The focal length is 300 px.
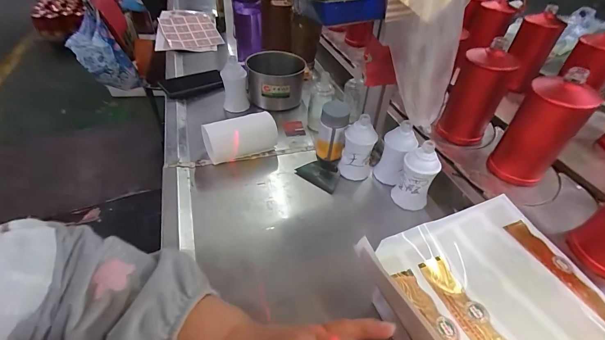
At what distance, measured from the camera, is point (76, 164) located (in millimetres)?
1635

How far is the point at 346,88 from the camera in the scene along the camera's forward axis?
0.675 m

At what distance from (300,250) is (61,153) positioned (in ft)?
5.510

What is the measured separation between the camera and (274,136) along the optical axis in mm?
595

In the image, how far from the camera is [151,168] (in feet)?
5.065

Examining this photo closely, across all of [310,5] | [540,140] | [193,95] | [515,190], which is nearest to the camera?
[310,5]

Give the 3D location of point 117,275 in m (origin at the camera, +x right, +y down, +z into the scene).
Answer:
(-0.175, 0.100, 0.288)

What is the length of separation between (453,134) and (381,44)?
0.251 meters

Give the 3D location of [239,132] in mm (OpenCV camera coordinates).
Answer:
(-122, -73, 588)

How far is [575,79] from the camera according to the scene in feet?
1.435

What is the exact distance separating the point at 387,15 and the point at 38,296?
47.8 cm

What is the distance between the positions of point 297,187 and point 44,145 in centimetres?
185.4

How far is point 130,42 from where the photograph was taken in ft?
5.150

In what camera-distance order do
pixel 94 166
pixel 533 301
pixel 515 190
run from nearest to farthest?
pixel 533 301 < pixel 515 190 < pixel 94 166

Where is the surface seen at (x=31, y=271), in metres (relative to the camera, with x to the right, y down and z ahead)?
(-0.224, 0.084, 0.252)

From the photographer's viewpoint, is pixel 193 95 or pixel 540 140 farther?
pixel 193 95

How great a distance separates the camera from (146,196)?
1.255 m

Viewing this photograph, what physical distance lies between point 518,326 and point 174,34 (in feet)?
3.595

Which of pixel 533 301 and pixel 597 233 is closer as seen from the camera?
pixel 533 301

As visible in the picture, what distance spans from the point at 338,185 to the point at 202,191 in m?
0.249

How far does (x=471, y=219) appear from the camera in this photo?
1.374ft

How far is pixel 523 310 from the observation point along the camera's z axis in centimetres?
34.0

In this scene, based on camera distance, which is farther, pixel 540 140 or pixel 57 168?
pixel 57 168
